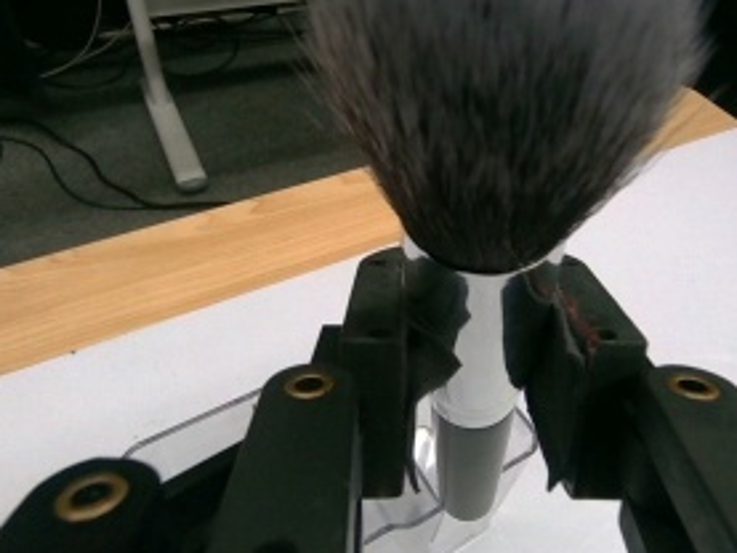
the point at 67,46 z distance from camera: 1.602 meters
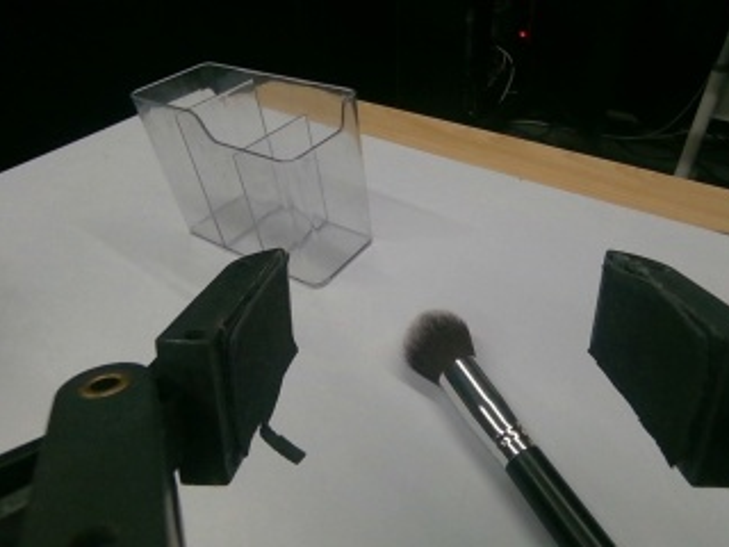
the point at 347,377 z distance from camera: 0.250 meters
